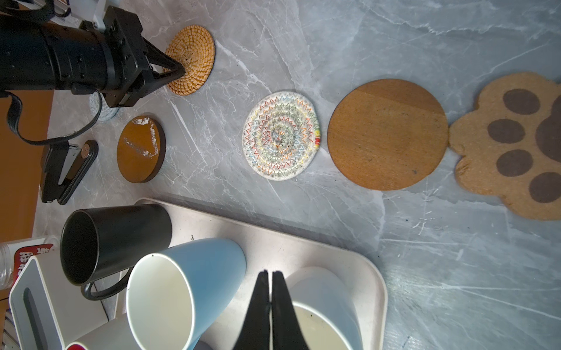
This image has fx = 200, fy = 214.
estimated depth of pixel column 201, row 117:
12 in
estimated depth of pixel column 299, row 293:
6 in
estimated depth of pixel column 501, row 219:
7 in
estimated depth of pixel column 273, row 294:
3 in
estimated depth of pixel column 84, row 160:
16 in
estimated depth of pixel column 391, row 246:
8 in
